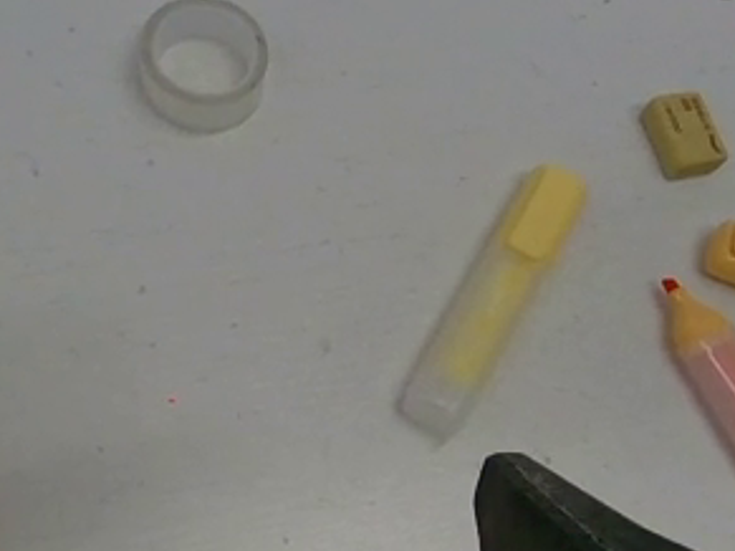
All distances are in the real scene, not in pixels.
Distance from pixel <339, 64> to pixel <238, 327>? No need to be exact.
about 0.12 m
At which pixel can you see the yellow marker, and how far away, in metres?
<491, 294>, 0.37 m
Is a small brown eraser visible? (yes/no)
yes
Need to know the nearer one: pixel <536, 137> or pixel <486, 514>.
pixel <486, 514>
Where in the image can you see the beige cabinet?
not found
